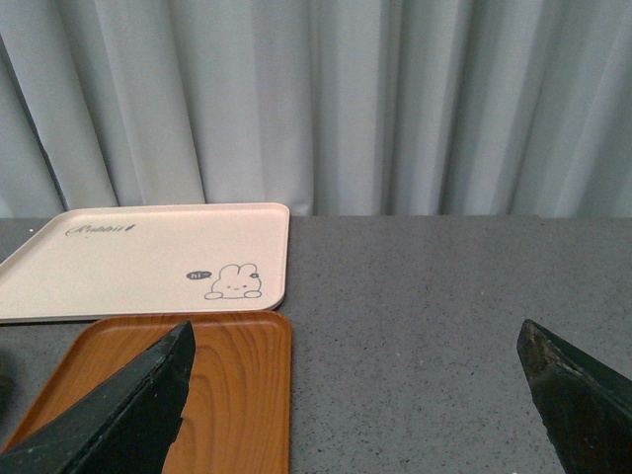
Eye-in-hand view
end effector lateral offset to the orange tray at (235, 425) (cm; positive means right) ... -7.6
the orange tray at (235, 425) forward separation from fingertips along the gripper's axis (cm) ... 12.9
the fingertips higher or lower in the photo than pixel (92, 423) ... higher
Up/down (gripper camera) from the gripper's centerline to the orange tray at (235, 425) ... down
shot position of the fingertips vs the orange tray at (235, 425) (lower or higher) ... higher
